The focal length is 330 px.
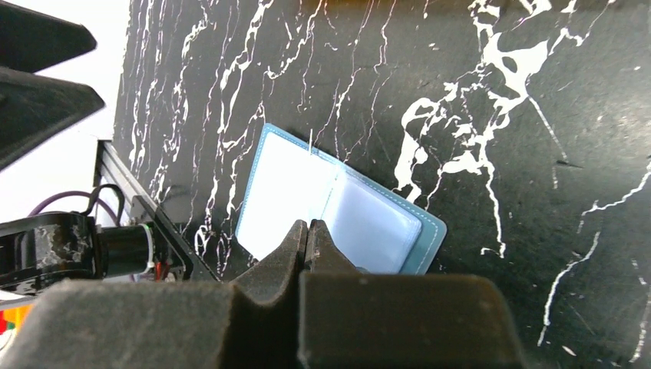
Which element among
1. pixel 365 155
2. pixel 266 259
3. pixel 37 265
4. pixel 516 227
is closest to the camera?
pixel 266 259

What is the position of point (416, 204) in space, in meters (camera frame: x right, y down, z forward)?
(0.050, 0.009, 0.183)

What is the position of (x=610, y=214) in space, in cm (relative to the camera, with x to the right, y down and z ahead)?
(11.0, 1.0, 12.7)

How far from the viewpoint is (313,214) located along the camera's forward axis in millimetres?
228

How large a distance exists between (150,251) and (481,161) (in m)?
0.40

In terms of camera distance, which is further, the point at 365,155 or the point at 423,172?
the point at 365,155

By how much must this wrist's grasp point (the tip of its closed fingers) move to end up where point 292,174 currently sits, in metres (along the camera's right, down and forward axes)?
(-0.016, -0.027, 0.089)

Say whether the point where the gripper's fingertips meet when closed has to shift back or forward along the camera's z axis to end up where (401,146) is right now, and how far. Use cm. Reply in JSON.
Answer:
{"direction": "forward", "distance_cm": 4.1}

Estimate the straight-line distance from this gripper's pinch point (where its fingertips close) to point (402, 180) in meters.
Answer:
0.07

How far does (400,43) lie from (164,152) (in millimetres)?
347

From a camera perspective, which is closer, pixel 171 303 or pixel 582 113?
pixel 171 303

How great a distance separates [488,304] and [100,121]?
0.72 m

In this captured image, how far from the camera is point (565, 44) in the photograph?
0.14 meters

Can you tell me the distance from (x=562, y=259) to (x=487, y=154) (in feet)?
0.18

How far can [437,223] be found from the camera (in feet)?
0.56

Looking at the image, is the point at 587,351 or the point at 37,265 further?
the point at 37,265

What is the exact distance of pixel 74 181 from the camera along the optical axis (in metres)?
0.63

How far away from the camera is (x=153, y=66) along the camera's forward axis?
0.46 meters

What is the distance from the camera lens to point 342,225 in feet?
0.69

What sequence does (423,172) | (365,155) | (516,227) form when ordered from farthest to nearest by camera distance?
(365,155) > (423,172) > (516,227)

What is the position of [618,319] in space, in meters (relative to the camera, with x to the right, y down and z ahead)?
(0.111, 0.050, 0.125)

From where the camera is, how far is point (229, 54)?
0.32 metres

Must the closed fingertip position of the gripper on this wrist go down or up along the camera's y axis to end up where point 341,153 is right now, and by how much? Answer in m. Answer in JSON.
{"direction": "up", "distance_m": 0.040}

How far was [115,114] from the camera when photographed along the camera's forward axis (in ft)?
1.91

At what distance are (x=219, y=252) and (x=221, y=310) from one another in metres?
0.32

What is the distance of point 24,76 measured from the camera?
145mm

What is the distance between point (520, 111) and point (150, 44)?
1.614 feet
